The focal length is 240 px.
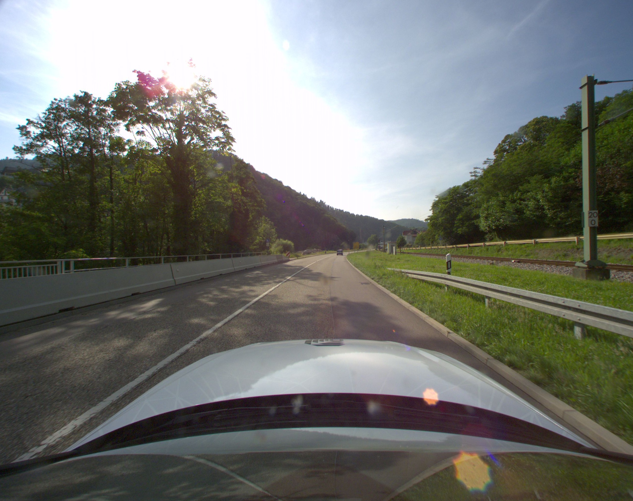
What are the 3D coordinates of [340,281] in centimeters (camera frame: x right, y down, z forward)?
(98, 159, 1169)

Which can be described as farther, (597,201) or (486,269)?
(597,201)

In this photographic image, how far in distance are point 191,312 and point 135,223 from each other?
21.3m

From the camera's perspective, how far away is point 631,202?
1994 cm

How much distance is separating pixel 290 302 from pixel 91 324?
4481mm

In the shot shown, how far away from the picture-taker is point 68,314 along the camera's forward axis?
569 cm

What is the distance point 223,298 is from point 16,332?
13.6ft

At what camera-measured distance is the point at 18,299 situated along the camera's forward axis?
491 centimetres

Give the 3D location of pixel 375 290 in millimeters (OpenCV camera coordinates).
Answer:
(2082, 1545, 8985)

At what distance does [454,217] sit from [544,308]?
158 ft

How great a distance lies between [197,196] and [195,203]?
761 millimetres

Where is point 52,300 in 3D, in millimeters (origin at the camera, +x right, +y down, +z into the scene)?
(-6214, 1161, 5482)

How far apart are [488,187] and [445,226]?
56.0 feet

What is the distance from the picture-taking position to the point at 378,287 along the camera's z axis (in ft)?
31.6

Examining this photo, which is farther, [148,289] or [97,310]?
[148,289]

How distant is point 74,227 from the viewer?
16337 mm

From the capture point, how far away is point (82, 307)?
239 inches

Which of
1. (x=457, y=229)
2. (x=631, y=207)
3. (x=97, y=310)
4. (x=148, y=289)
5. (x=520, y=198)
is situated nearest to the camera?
(x=97, y=310)

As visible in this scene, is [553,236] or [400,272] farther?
[553,236]

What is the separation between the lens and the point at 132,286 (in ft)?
25.4

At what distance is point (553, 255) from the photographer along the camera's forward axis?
18.7 metres

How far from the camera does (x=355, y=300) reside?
7.31 meters

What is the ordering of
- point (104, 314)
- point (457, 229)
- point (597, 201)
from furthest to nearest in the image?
point (457, 229) → point (597, 201) → point (104, 314)
